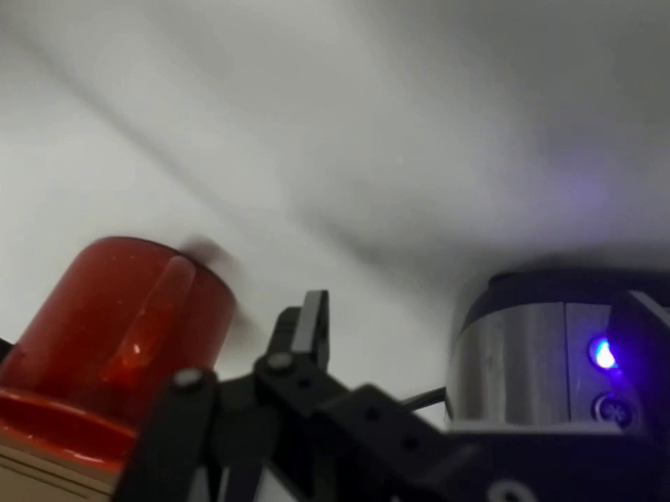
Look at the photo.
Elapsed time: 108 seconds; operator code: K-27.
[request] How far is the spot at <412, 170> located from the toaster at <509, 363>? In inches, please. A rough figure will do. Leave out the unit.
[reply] 3
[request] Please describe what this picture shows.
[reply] A black gripper is positioned over a white surface, with a red mug on the left and a silver and black appliance with a glowing blue light on the right.
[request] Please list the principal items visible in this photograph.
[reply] Red mug, metallic appliance, black gripper, white surface
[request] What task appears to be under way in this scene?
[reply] Unclear; possibly handling tabletop items
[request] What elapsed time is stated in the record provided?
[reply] The stated elapsed time is 108 seconds.
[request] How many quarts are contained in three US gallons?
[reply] Three US gallons contain 12 quarts.
